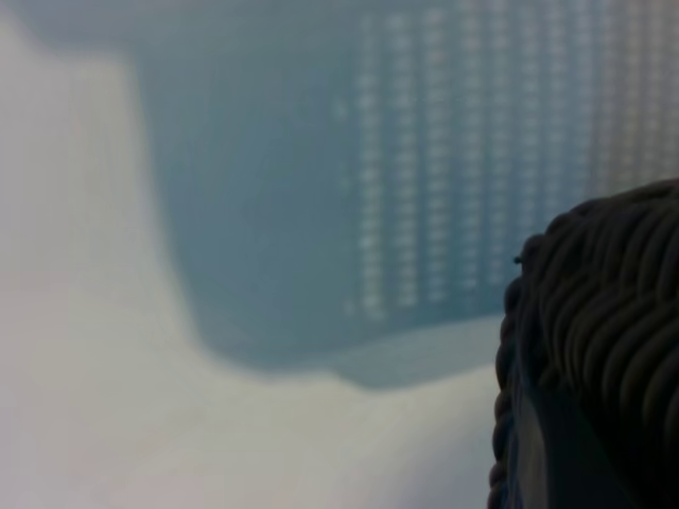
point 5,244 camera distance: 15.5 cm
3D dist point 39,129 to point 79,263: 3.9 cm
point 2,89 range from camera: 14.1 cm
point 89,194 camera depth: 15.7 cm
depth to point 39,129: 14.8 cm
